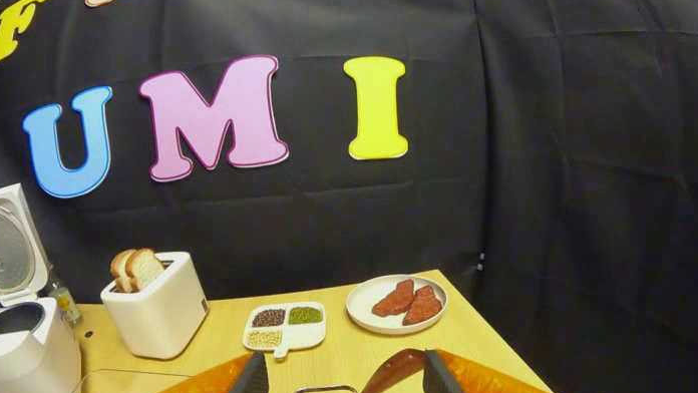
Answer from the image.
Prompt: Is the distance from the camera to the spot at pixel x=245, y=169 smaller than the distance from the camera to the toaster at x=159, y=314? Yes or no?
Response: no

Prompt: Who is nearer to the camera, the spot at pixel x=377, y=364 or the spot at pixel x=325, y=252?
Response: the spot at pixel x=377, y=364

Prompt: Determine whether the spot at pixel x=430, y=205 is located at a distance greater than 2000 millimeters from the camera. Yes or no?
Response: no

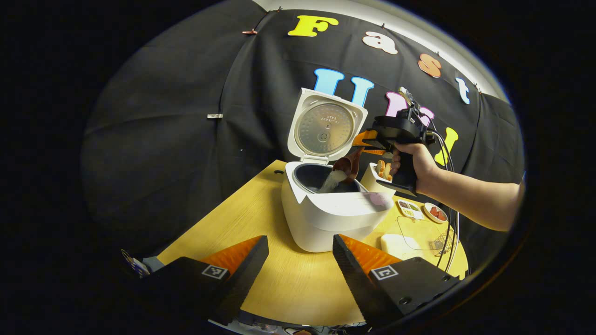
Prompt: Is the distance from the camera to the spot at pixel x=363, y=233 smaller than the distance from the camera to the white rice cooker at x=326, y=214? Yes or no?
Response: no

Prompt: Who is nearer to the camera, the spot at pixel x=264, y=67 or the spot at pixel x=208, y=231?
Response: the spot at pixel x=208, y=231

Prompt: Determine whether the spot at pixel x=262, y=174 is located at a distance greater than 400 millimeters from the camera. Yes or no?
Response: yes

